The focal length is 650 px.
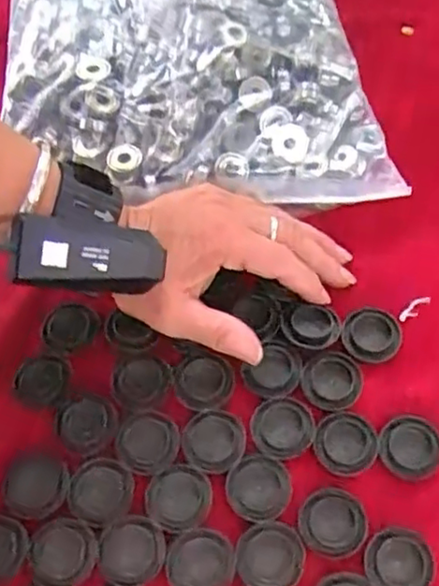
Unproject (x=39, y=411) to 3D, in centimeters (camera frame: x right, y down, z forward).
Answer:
(-9.6, 6.4, 35.5)

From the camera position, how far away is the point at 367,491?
0.323 m

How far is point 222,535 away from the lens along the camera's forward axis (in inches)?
12.58

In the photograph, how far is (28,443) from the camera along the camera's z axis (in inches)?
13.76

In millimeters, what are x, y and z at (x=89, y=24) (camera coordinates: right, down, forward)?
(-83, -172, 428)

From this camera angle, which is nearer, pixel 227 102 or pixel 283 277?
pixel 283 277

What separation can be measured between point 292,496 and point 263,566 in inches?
1.43

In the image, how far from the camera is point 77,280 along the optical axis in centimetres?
31.3

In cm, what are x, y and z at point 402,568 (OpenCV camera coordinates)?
(8.8, 13.2, 30.5)

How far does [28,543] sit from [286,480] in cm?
13.2

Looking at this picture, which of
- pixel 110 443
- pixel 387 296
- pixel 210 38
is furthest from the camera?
pixel 210 38

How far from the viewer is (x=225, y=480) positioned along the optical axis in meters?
0.333

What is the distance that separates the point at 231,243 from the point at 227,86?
0.123 meters

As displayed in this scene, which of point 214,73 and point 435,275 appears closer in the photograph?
point 435,275

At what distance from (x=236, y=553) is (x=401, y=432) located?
0.344 ft

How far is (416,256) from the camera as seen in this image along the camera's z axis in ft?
1.246

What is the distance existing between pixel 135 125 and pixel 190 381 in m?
0.163

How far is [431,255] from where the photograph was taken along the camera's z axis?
37.9 centimetres

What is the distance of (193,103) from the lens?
0.406 metres

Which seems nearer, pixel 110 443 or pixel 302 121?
pixel 110 443

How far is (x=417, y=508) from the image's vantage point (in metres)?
0.318

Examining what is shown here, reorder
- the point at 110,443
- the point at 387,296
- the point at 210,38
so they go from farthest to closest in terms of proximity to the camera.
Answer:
1. the point at 210,38
2. the point at 387,296
3. the point at 110,443

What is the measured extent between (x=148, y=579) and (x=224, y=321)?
0.133 metres
